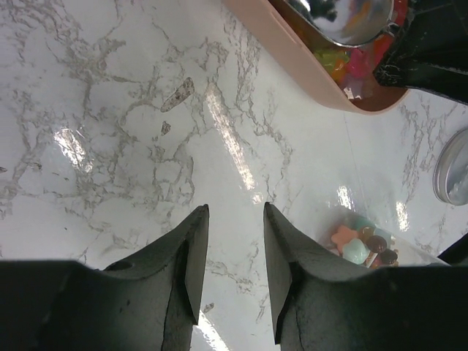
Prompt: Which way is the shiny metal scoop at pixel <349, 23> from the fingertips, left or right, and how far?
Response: About 0.066 m right.

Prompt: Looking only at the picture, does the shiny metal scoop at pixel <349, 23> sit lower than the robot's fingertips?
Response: No.

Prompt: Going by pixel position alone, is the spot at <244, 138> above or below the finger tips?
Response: The spot at <244, 138> appears above the finger tips in the image.

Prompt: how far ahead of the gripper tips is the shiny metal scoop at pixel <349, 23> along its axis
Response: 0.091 m ahead.

